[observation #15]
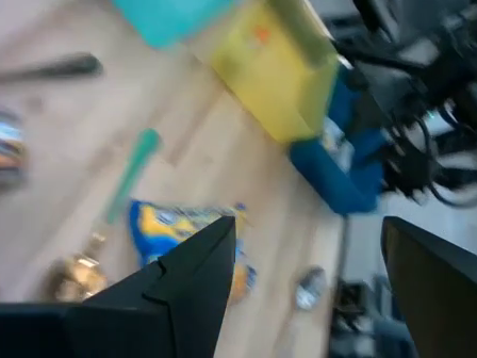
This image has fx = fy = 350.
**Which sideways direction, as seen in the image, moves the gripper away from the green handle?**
Right.

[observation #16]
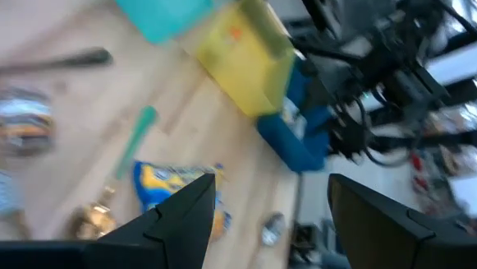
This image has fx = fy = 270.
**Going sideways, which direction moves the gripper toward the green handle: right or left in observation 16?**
Left.

